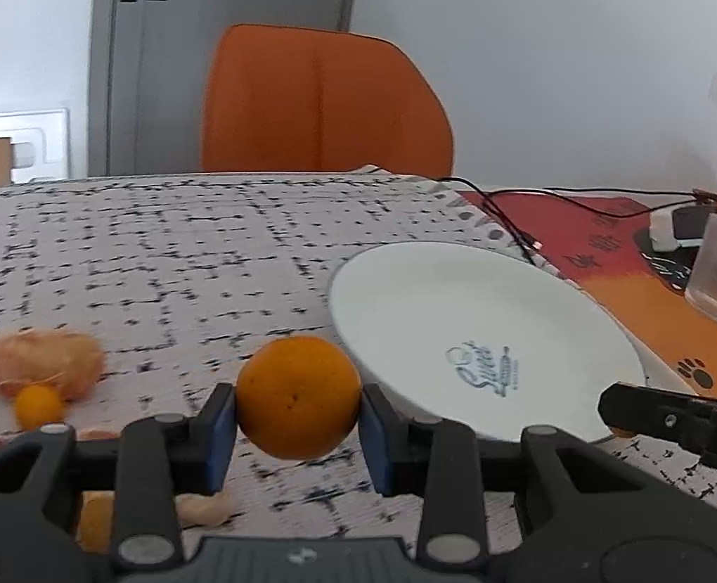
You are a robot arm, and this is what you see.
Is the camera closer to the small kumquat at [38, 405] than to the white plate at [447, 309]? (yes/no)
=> yes
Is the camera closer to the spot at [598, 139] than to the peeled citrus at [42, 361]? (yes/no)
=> no
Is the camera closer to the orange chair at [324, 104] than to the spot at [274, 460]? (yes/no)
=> no
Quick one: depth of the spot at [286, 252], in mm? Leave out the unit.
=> 405
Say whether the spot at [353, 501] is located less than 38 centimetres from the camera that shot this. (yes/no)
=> yes
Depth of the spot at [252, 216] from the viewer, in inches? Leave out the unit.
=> 17.8
